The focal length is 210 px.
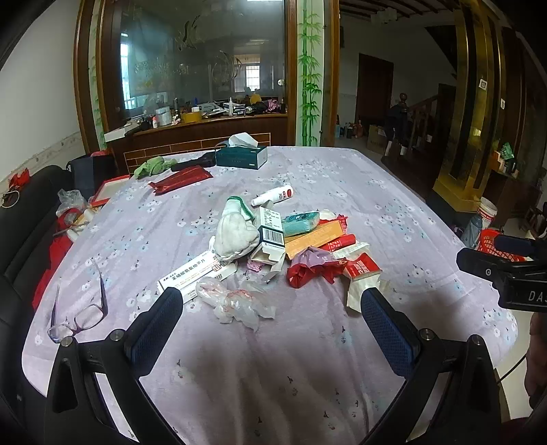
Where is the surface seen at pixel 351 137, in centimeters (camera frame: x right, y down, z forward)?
(175.2, -200.5, 413.7)

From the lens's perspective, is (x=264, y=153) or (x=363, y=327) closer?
(x=363, y=327)

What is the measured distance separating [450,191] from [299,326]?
2.277 m

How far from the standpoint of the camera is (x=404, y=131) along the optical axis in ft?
8.338

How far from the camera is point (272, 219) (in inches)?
12.19

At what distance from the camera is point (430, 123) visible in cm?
242.0

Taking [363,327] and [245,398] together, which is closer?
[245,398]

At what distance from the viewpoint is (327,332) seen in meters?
0.222

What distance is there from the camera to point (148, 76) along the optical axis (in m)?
0.964

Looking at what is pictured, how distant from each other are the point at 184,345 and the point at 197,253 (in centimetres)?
16.0

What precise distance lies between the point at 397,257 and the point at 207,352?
325 mm

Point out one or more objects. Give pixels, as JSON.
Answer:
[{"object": "big glass partition", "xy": [202, 68]}]

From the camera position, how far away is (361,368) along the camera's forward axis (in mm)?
179

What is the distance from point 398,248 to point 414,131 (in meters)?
3.414

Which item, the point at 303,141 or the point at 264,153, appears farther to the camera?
the point at 303,141

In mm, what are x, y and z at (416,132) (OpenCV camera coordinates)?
(2360, -1565, 2593)

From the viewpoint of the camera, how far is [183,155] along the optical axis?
764 mm

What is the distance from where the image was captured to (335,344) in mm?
208
